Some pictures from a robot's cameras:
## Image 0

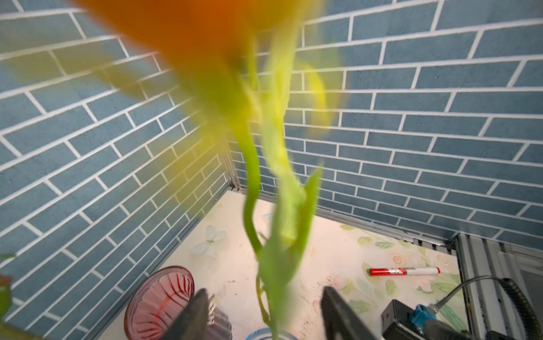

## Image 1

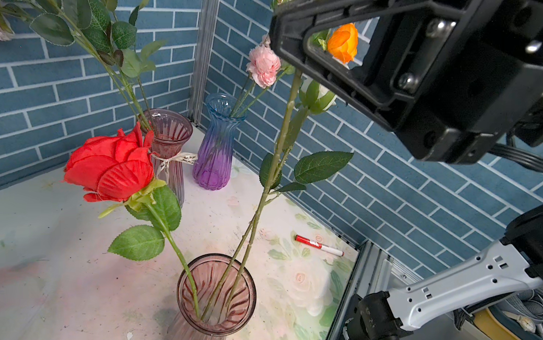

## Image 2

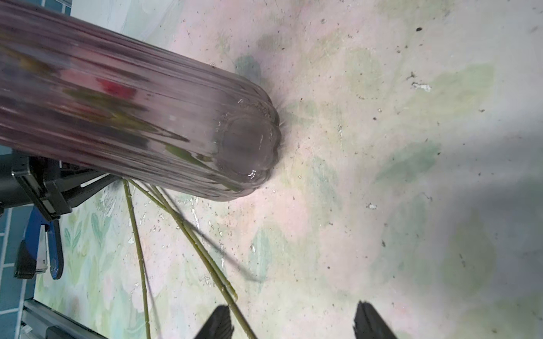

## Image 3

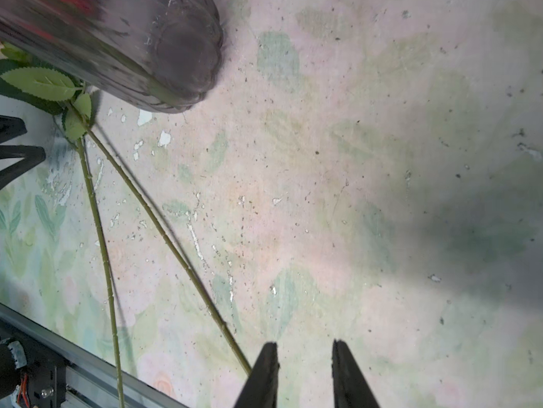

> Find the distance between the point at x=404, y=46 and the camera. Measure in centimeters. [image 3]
14.8
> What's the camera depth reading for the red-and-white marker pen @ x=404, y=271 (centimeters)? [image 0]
44.2
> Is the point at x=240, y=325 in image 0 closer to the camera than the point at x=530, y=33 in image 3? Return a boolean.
False
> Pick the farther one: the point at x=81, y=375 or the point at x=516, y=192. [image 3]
point at x=81, y=375
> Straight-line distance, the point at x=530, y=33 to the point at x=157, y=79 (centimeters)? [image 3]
22.1
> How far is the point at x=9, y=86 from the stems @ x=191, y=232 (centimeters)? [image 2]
18.7
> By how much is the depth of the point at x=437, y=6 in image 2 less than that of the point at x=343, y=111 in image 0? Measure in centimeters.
29.0
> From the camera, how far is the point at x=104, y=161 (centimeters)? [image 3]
30.2
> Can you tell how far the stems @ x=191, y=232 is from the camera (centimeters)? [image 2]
28.6
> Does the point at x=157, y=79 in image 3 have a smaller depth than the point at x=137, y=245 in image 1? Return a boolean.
True
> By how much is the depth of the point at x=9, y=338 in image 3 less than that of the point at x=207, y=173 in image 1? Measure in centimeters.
27.2
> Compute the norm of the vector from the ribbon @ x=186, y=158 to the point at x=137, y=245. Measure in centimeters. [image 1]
28.0
